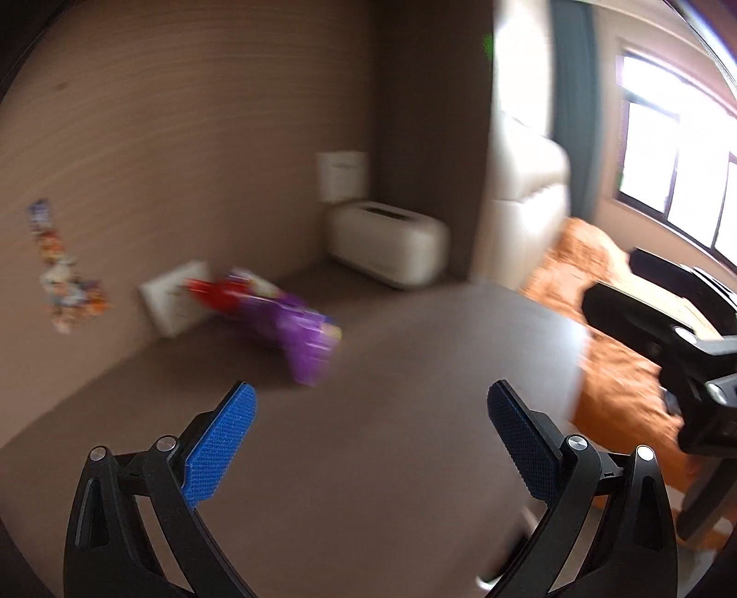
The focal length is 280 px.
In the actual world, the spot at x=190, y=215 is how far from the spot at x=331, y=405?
11.0 inches
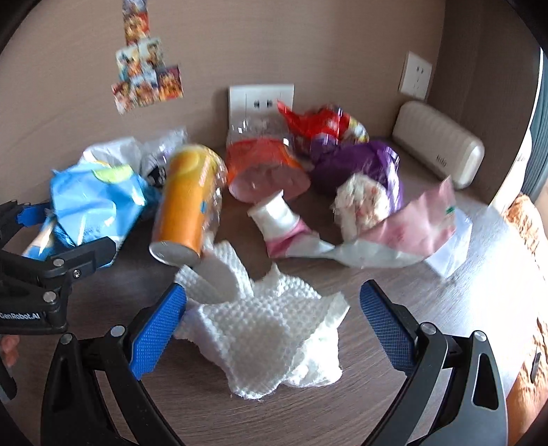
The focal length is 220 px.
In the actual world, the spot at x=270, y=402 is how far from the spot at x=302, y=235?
4.4 inches
